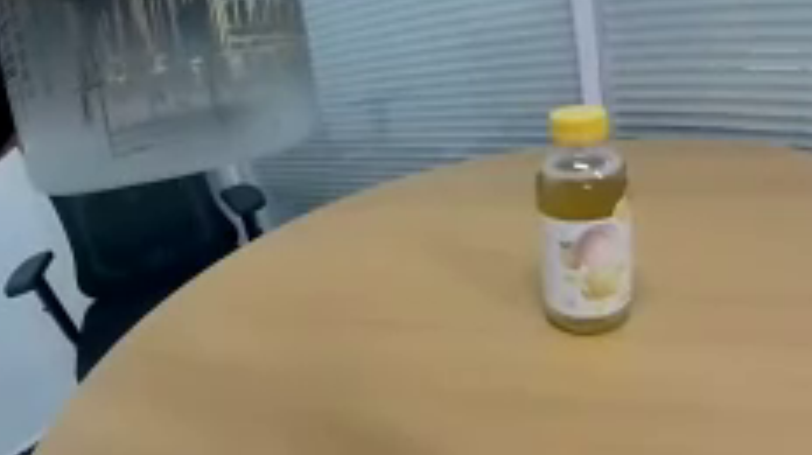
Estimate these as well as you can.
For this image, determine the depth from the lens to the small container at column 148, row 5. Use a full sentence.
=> Along the camera's viewing axis, the small container at column 148, row 5 is 79 millimetres out.
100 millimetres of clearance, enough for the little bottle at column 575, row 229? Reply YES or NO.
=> YES
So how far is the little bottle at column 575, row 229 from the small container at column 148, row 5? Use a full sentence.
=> distance from the little bottle at column 575, row 229 to the small container at column 148, row 5 is roughly 333 millimetres
